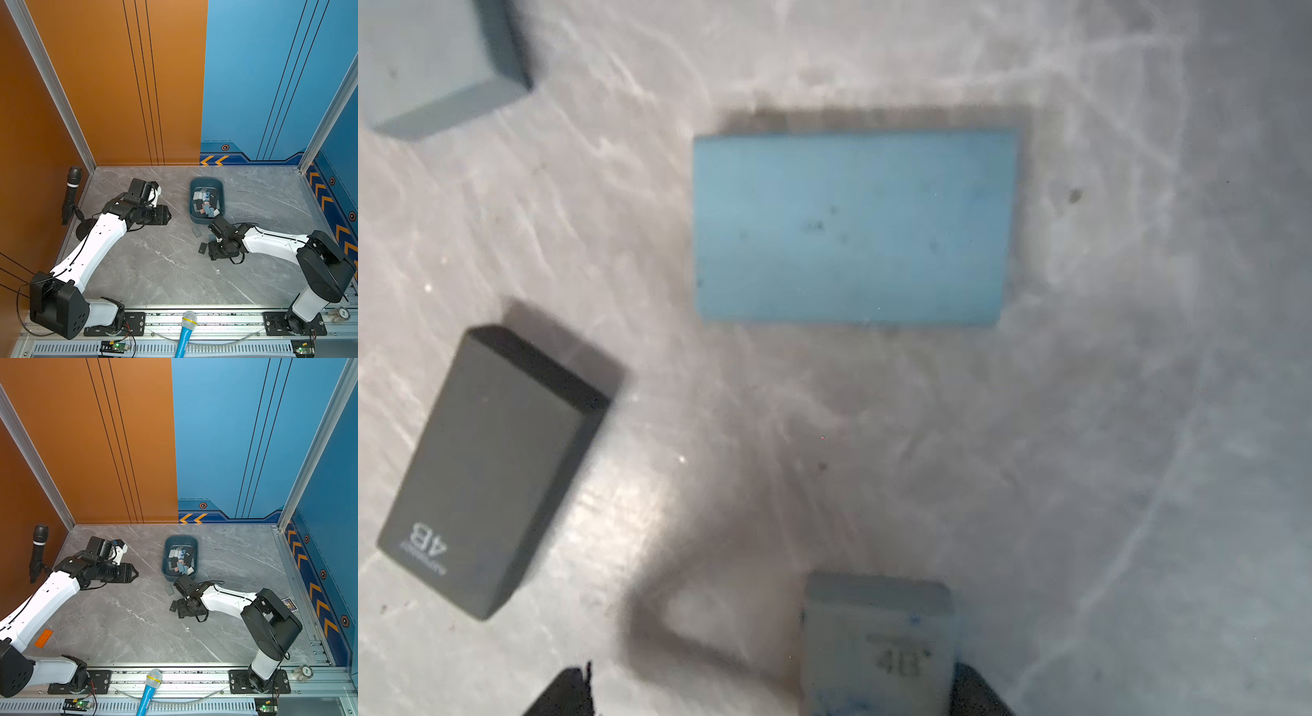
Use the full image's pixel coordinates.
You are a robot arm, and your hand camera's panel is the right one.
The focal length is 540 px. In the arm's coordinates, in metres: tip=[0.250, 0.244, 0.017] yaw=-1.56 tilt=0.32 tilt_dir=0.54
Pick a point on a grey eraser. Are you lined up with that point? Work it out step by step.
Grey eraser: pixel (872, 713)
Where the gripper would land: (775, 673)
Offset right in the picture: about 0.018 m
Offset up in the picture: about 0.002 m
Picture right, in the arm's axes = (cos(yaw), sin(yaw)) = (cos(-1.56), sin(-1.56)) = (0.011, -1.000)
Picture up, in the arm's axes = (-sin(yaw), cos(yaw)) = (1.000, 0.011)
Move = offset right * picture right + offset up * picture up = 0.018 * (0.011, -1.000) + 0.002 * (1.000, 0.011) = (0.002, -0.018) m
Goal = tip + move = (0.250, 0.244) + (0.002, -0.018) = (0.252, 0.226) m
Length of the move = sqrt(0.002^2 + (-0.018)^2) = 0.018 m
Lined up (within 0.02 m)? 0.018 < 0.02, so yes
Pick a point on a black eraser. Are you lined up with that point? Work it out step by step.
Black eraser: pixel (493, 472)
Where the gripper would land: (775, 673)
Offset right in the picture: about -0.047 m
Offset up in the picture: about 0.038 m
Picture right, in the arm's axes = (cos(yaw), sin(yaw)) = (cos(-1.56), sin(-1.56)) = (0.011, -1.000)
Picture up, in the arm's axes = (-sin(yaw), cos(yaw)) = (1.000, 0.011)
Move = offset right * picture right + offset up * picture up = -0.047 * (0.011, -1.000) + 0.038 * (1.000, 0.011) = (0.037, 0.047) m
Goal = tip + move = (0.250, 0.244) + (0.037, 0.047) = (0.287, 0.291) m
Length of the move = sqrt(0.037^2 + 0.047^2) = 0.060 m
Lined up (within 0.02 m)? 0.060 >= 0.02, so no
